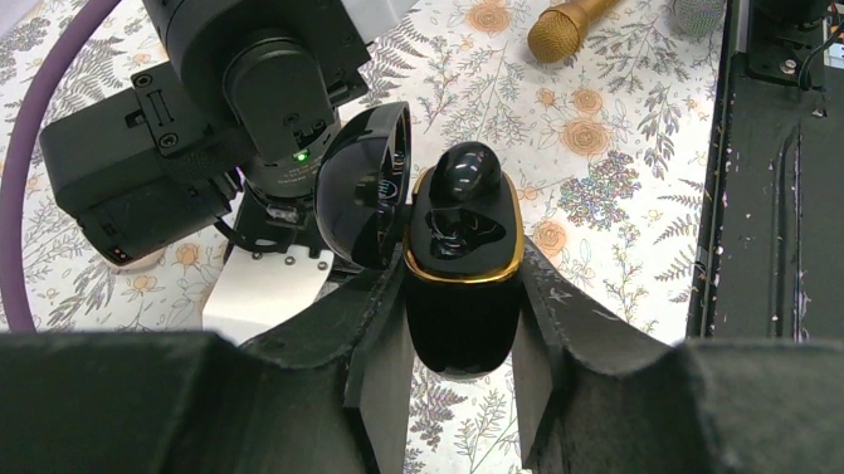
gripper advance to level with the gold microphone located at <562, 27>: 13.5 inches
the gold microphone located at <562, 27> horizontal side vs hand: Right
